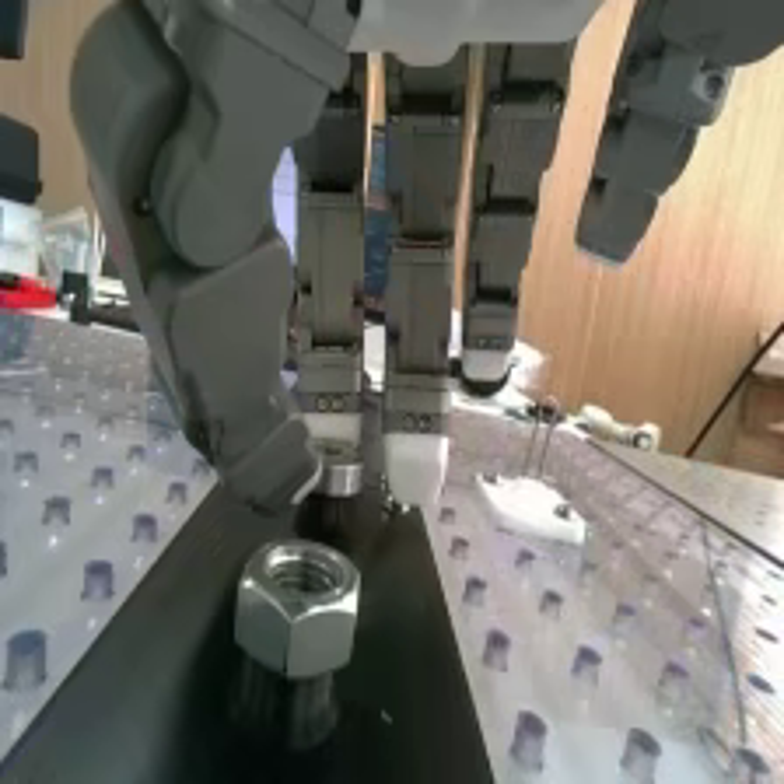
A grasp on the silver hexagonal nut requires a jaw opening of about 1.7 centimetres.
